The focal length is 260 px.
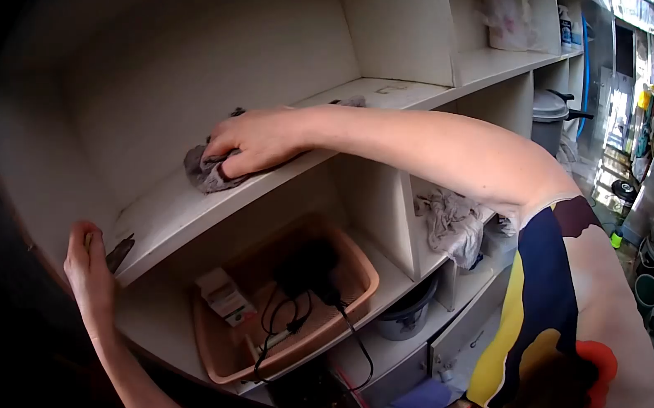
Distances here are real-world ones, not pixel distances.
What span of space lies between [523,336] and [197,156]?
1.287ft

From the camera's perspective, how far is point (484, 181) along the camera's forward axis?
181 millimetres

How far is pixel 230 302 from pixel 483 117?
2.522 ft

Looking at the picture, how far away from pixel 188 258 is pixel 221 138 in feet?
1.14

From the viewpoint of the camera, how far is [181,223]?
24.3 centimetres

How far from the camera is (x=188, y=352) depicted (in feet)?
1.24

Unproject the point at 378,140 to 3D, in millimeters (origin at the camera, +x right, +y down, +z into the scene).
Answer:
(42, -54, 207)

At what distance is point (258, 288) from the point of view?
1.958 ft

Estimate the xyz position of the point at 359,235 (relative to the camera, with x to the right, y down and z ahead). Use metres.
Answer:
(0.086, 0.085, 0.680)

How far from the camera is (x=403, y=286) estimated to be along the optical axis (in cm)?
51.3

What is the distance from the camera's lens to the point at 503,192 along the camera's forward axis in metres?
0.18

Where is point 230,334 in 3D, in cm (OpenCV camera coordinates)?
(-23.7, 30.5, 51.8)

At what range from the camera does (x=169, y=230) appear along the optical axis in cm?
24.2

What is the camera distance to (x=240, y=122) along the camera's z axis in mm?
253

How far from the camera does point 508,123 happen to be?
521 mm
